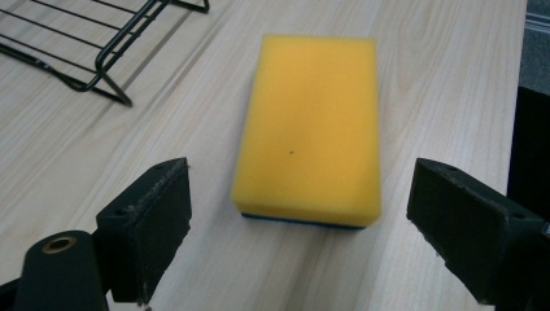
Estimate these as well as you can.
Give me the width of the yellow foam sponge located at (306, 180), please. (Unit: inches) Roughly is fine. 3 inches
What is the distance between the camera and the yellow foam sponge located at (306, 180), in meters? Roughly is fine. 0.13 meters
